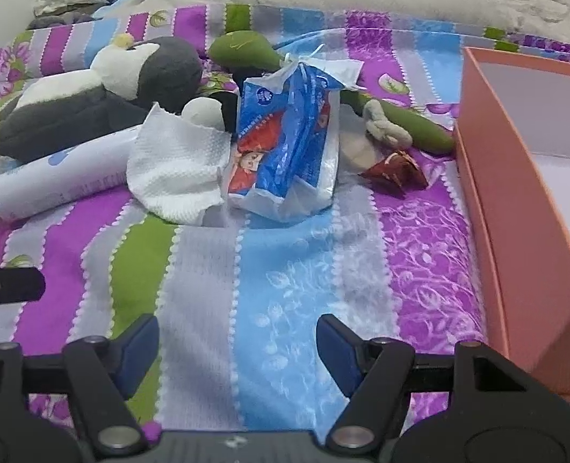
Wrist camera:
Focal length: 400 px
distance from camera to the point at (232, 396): 8.7in.
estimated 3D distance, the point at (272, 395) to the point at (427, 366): 6.2in.
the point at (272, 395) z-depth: 8.8in.
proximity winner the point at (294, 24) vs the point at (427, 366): The point at (427, 366).
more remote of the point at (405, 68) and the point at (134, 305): The point at (405, 68).
